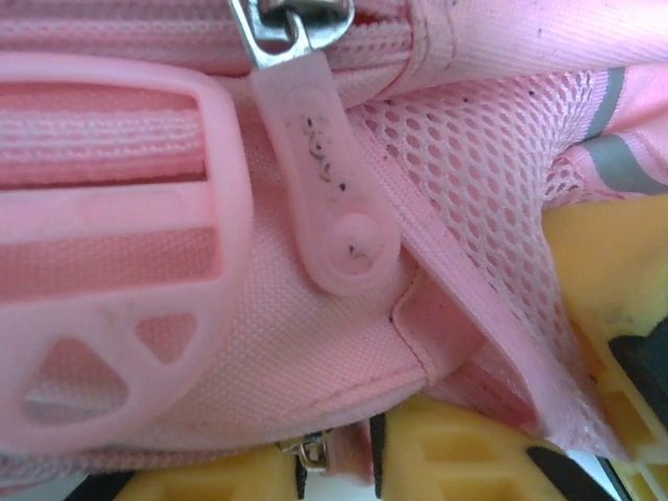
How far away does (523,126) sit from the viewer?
7.6 cm

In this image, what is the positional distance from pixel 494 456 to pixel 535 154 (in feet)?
0.176

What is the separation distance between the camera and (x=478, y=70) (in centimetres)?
6.9

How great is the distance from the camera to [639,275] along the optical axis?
6.4 centimetres

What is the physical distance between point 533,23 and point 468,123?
0.061 ft

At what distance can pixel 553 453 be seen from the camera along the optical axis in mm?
62

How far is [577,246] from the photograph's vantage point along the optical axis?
77 millimetres

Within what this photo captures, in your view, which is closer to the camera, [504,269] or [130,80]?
[130,80]

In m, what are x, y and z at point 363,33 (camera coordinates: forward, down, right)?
(0.055, -0.029, 0.004)

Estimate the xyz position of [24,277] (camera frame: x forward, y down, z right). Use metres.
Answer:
(0.043, 0.003, -0.032)

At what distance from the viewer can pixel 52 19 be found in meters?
0.045

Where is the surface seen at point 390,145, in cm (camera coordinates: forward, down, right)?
(6.8, -1.8, 1.0)

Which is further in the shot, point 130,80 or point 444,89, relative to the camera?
point 444,89

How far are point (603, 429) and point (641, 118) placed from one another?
75 mm

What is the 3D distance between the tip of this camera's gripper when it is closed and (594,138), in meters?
0.086

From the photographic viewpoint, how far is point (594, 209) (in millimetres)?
81

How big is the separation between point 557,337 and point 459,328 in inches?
0.73

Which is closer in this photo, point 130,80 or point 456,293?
point 130,80

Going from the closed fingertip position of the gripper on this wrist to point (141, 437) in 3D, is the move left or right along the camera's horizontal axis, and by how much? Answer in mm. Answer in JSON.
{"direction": "left", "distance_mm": 26}

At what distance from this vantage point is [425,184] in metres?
0.069

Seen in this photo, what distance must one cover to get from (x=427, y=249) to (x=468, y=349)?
0.020 meters

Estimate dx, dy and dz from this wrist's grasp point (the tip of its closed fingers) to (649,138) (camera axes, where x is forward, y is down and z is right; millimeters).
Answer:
(3, -61, 74)

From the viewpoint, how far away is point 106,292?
0.045 metres

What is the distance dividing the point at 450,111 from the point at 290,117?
0.107 ft
